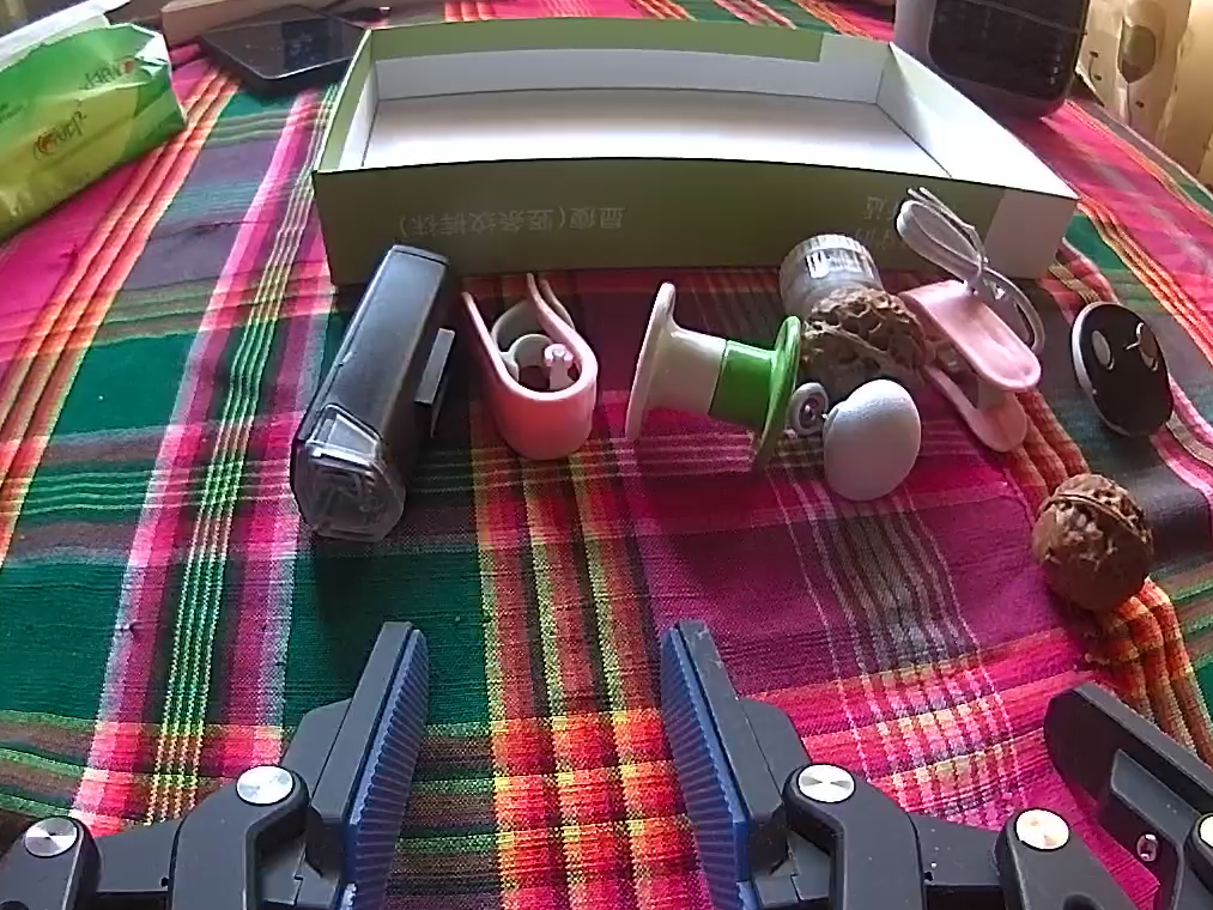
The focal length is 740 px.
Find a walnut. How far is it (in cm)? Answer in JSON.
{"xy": [1095, 553], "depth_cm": 11.9}
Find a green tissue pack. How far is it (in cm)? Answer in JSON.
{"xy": [23, 138], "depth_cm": 22.4}
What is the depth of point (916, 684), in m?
0.122
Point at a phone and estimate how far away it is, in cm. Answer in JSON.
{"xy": [303, 50], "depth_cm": 32.9}
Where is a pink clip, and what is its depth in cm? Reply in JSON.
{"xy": [543, 424], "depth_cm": 15.0}
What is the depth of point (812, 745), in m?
0.116
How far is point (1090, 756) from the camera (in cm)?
9.7
